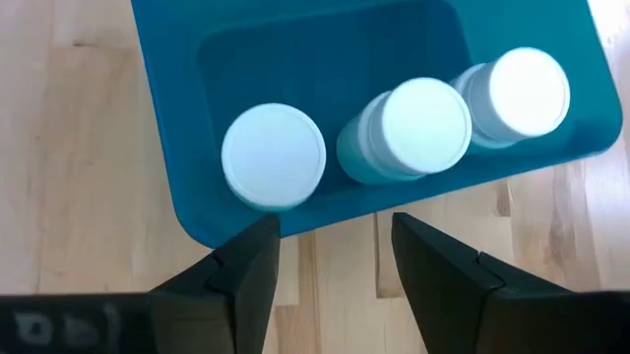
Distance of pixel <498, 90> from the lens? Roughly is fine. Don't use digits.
Twelve centimetres.

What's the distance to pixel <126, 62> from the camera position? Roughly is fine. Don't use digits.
Eighteen centimetres.

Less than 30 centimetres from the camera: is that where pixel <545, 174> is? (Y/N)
Y.

